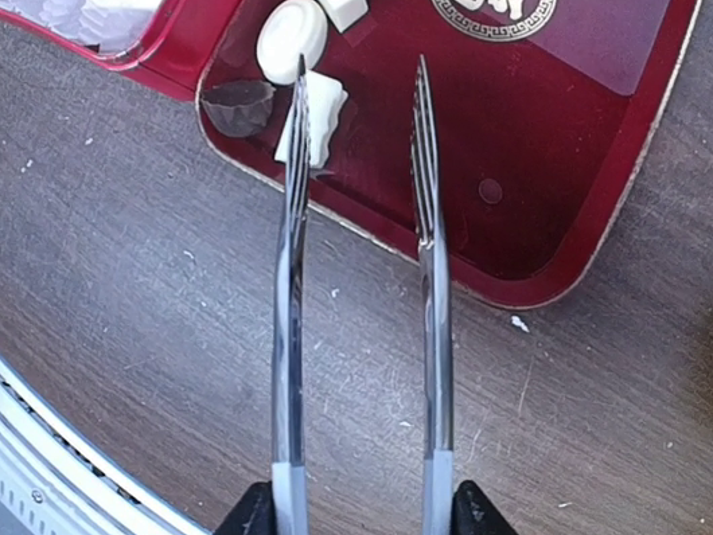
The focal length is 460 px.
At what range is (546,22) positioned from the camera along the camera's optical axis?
6.26 inches

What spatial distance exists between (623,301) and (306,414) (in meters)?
0.145

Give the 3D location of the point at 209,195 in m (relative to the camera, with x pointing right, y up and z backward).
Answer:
(-0.065, 0.032, -0.193)

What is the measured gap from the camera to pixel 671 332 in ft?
0.538

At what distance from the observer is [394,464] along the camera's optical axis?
0.626 feet

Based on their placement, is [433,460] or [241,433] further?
[241,433]

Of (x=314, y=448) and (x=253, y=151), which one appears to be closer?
(x=253, y=151)

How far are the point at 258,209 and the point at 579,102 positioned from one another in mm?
141

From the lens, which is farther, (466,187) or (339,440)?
(339,440)

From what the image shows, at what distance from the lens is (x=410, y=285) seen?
0.182 metres

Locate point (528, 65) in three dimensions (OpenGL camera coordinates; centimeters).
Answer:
(6.9, 8.1, -16.3)

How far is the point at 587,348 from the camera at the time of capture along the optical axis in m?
0.172

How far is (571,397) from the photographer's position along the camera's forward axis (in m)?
0.175

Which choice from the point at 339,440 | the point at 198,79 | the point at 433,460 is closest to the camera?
the point at 433,460

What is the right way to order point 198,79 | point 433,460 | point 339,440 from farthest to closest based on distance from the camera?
point 339,440 > point 198,79 > point 433,460

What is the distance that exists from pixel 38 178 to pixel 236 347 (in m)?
0.152

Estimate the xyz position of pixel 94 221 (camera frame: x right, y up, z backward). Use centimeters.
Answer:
(-13.3, 2.3, -20.6)

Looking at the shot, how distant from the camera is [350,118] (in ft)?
0.583

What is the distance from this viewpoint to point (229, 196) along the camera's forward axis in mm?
192

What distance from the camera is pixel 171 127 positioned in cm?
19.3

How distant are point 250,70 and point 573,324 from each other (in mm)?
172

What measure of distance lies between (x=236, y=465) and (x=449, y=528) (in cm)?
15.8

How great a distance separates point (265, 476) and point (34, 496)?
0.188 m
